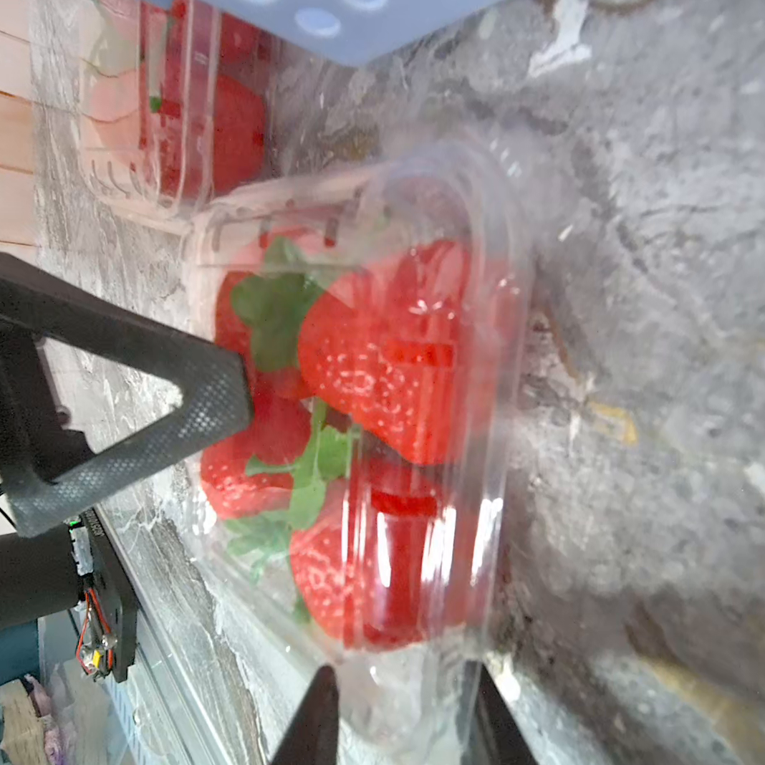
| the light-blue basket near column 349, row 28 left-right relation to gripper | left |
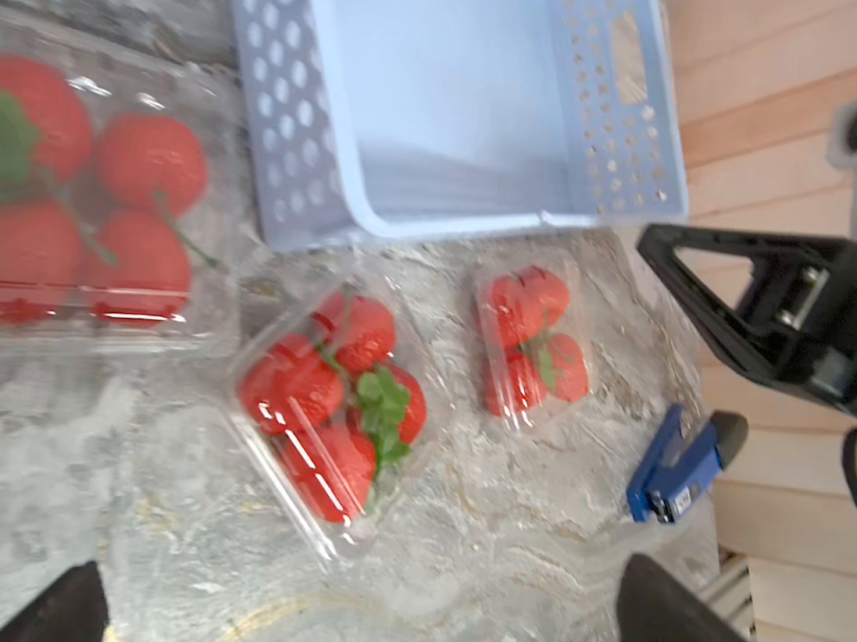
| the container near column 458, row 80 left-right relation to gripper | right |
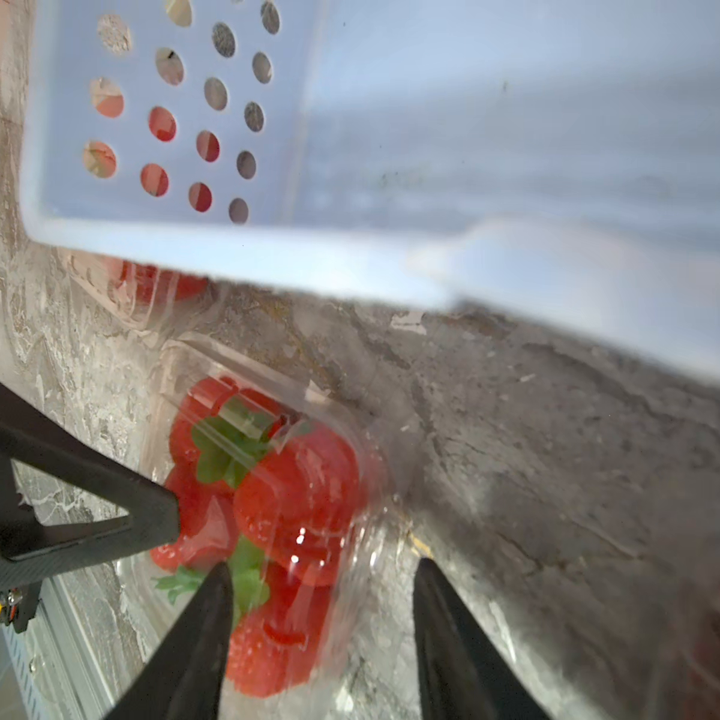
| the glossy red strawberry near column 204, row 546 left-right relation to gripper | left |
